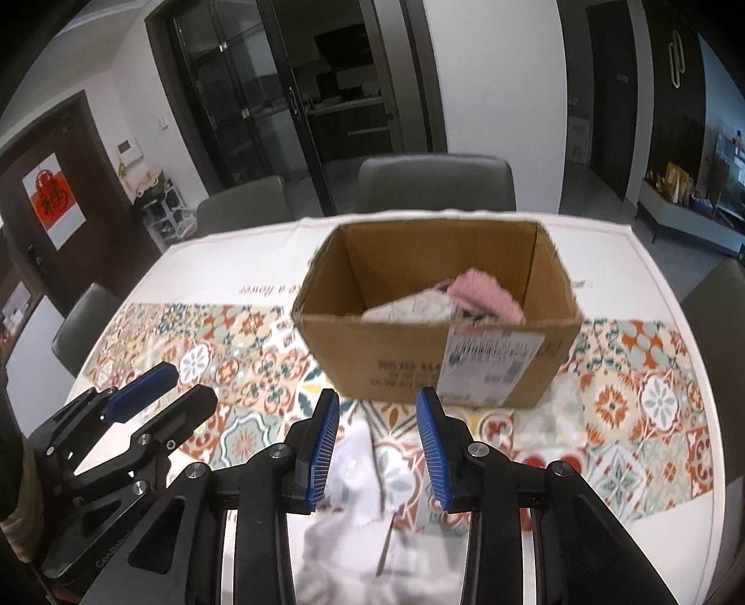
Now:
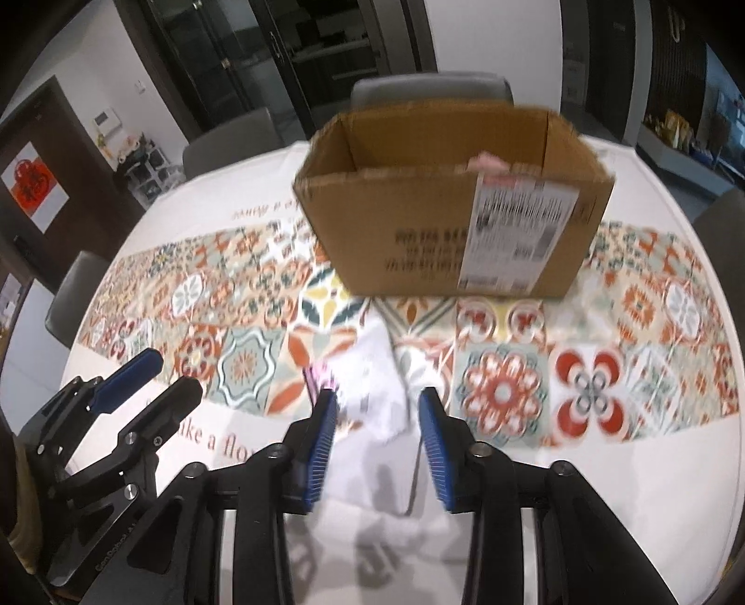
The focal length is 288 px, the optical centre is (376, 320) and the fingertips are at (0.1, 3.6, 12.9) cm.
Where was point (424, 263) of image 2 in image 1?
[404, 383]
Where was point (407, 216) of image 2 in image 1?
[388, 351]
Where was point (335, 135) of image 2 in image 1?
[333, 246]
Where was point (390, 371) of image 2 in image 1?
[369, 467]
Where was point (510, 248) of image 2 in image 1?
[480, 376]
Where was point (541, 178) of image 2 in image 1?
[508, 328]
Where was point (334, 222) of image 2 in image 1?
[325, 348]
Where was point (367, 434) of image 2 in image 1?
[346, 518]
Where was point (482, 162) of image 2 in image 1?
[468, 282]
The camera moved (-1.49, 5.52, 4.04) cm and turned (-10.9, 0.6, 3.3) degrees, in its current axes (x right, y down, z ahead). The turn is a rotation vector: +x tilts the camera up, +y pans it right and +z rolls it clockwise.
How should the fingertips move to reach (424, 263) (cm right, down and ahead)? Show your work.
Match in image 1: (404, 383)
Lens distortion: small
Corrected for the turn = (404, 383) rotated by (10.9, -0.6, -3.3) degrees = (402, 326)
Disparity in y = 326 − 263 = 63 px
Pixels from centre = 326 − 320 = 6 px
Depth = (focal length × move down − pixels from centre × move ahead) ÷ disparity = (288 × 5.52 − 6 × 4.04) ÷ 63 = (1589.76 − 24.24) ÷ 63 = 1565.52 ÷ 63 = 24.8 cm
Right of the camera ≈ 4.2 cm
Down from the camera ≈ -5.1 cm
Offset = (right, down, depth) − fingertips = (4.2, -5.1, 24.8) − (0.1, 3.6, 12.9) = (4.1, -8.7, 11.9) cm
Between the fingers? no
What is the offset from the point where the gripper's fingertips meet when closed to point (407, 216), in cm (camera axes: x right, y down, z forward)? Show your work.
Match in image 1: (388, 351)
Lens distortion: too large to triangulate
Depth ≈ 19.6 cm
Right of the camera ≈ 2.2 cm
Down from the camera ≈ -7.5 cm
Offset = (right, down, depth) − fingertips = (2.2, -7.5, 19.6) − (0.1, 3.6, 12.9) = (2.1, -11.1, 6.7) cm
Between the fingers? no
